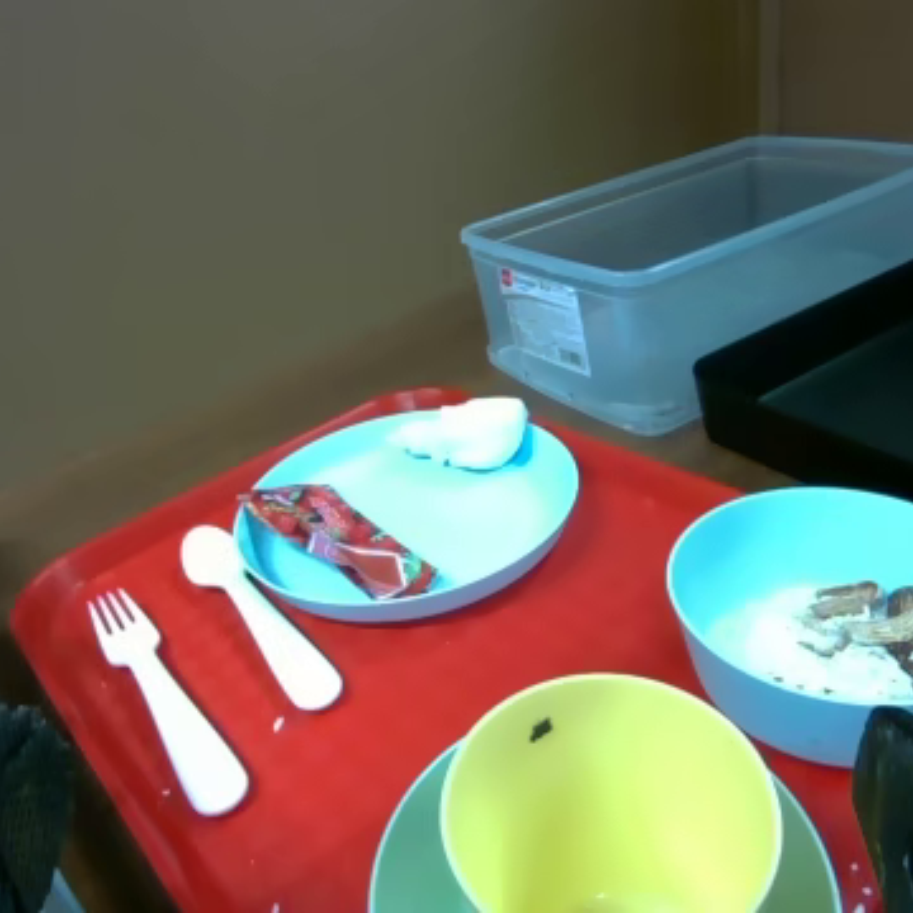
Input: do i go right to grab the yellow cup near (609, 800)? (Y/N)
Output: Y
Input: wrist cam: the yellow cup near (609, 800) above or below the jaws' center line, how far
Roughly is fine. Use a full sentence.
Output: The vertical component of the yellow cup near (609, 800)'s offset from the gripper axis, in the wrist image, is 4 in down.
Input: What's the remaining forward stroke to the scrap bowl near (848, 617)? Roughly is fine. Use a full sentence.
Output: Ignoring sideways offset, the scrap bowl near (848, 617) is ahead of the fingertips along the gripper's axis by 8 in.
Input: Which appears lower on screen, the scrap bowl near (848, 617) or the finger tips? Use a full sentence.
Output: In the image, the finger tips appear lower than the scrap bowl near (848, 617).
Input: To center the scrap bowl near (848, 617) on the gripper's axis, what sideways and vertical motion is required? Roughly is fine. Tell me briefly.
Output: Shift 6 in to the right and 5 in down.
